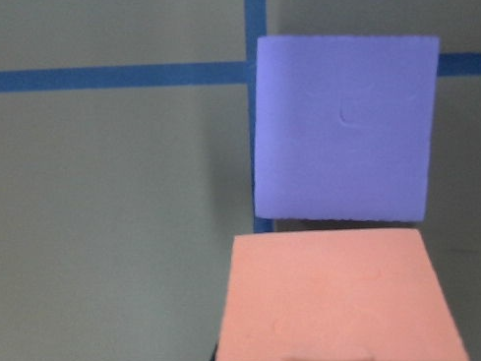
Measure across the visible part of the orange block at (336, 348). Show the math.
Physical span ≈ 6.0 cm
Edge pixels: (218, 348), (462, 348)
Apparent span = 462 - 218 = 244 px
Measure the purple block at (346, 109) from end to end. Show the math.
Physical span ≈ 5.9 cm
Edge pixels: (344, 218), (348, 36)
Apparent span = sqrt((348 - 344)^2 + (218 - 36)^2) = 182 px
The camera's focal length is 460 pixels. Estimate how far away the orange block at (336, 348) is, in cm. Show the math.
Distance = focal length * physical span / apparent span = 460 * 6.0 / 244 = 11.3 cm
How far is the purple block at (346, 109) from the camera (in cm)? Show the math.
Distance = focal length * physical span / apparent span = 460 * 5.9 / 182 = 14.9 cm
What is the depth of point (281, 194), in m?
0.161
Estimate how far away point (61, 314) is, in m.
0.240
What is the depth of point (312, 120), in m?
0.154
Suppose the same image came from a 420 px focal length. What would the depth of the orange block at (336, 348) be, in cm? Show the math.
Distance = focal length * physical span / apparent span = 420 * 6.0 / 244 = 10.3 cm
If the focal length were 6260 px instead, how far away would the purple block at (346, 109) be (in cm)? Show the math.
Distance = focal length * physical span / apparent span = 6260 * 5.9 / 182 = 202.9 cm
